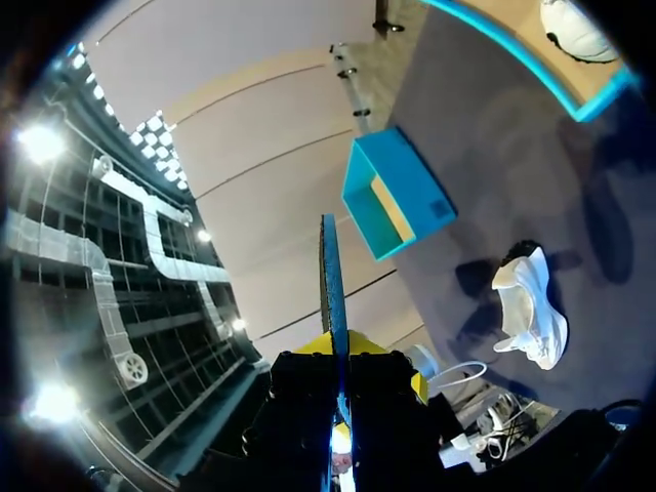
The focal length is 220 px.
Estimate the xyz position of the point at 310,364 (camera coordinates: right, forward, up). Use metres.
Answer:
(-0.014, 0.085, -0.049)

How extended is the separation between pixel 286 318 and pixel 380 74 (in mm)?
2205

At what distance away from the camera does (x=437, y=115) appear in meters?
0.375

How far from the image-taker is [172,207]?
4.789 meters

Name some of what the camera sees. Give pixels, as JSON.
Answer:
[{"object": "insole", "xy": [329, 276]}, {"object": "sneaker", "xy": [533, 308]}]

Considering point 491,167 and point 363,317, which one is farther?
point 363,317

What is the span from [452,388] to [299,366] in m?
1.460

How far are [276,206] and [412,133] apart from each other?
1.601 meters

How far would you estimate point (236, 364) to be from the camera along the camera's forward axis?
5.596 m

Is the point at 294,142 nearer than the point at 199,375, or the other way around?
the point at 294,142

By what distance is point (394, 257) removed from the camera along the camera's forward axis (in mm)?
1034

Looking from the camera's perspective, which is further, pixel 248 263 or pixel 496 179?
pixel 248 263

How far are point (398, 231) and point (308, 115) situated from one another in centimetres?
164.6

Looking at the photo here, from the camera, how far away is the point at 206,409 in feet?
11.615

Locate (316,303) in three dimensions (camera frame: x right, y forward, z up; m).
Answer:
(-0.221, 1.750, -0.431)

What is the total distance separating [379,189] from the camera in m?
0.813

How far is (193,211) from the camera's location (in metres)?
5.111

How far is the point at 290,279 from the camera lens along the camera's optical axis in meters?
1.823
